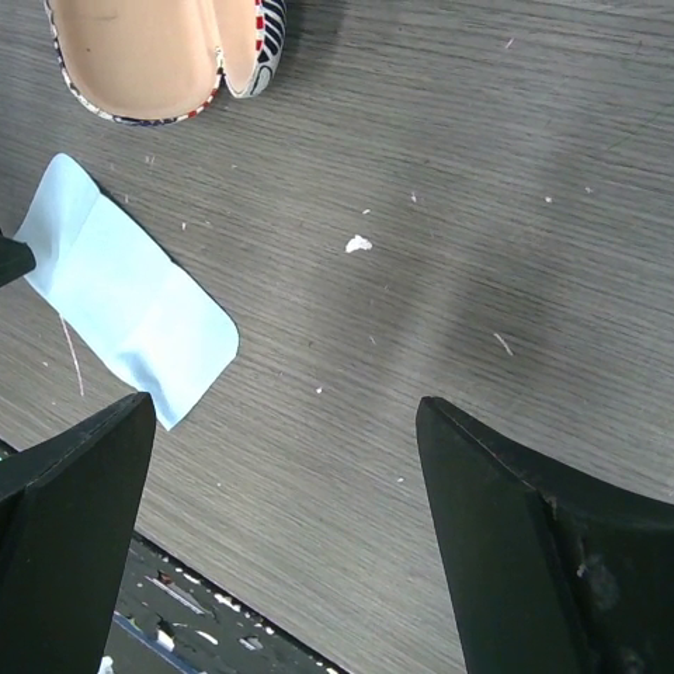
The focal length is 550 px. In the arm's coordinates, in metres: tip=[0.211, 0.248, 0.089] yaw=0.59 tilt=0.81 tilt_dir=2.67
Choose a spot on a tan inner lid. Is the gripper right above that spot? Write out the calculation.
Tan inner lid: at (138, 56)
Spot straight below the gripper: (378, 355)
Gap right in the picture ~ -0.087 m
Gap up in the picture ~ 0.113 m
Picture right, in the arm's axes = (cos(yaw), sin(yaw)) = (cos(0.59), sin(0.59)) = (0.831, 0.556)
Picture up, in the arm's axes = (-sin(yaw), cos(yaw)) = (-0.556, 0.831)
Move = gap right * picture right + gap up * picture up = -0.087 * (0.831, 0.556) + 0.113 * (-0.556, 0.831) = (-0.135, 0.046) m
New position = tip + move = (0.211, 0.248) + (-0.135, 0.046) = (0.076, 0.294) m
Length of the move = sqrt((-0.135)**2 + 0.046**2) = 0.143 m
Lined up (within 0.02 m)? 0.143 >= 0.02, so no
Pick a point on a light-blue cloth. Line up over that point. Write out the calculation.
Light-blue cloth: at (145, 316)
Spot straight below the gripper: (378, 355)
Gap right in the picture ~ -0.117 m
Gap up in the picture ~ 0.009 m
Picture right, in the arm's axes = (cos(yaw), sin(yaw)) = (cos(0.59), sin(0.59)) = (0.831, 0.556)
Picture up, in the arm's axes = (-sin(yaw), cos(yaw)) = (-0.556, 0.831)
Move = gap right * picture right + gap up * picture up = -0.117 * (0.831, 0.556) + 0.009 * (-0.556, 0.831) = (-0.102, -0.058) m
New position = tip + move = (0.211, 0.248) + (-0.102, -0.058) = (0.109, 0.190) m
Length of the move = sqrt((-0.102)**2 + (-0.058)**2) = 0.117 m
Already lined up (within 0.02 m)? 0.117 >= 0.02, so no
